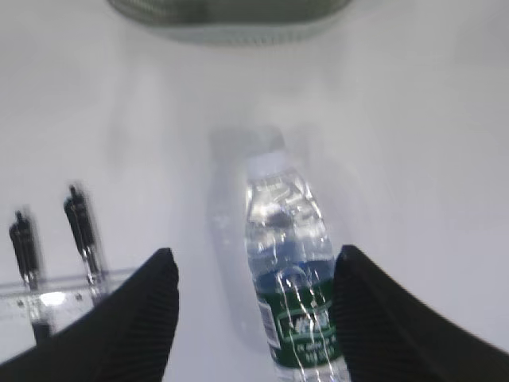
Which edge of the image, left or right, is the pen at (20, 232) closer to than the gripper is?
left
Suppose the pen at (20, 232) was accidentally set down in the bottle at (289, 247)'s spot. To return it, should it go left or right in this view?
left
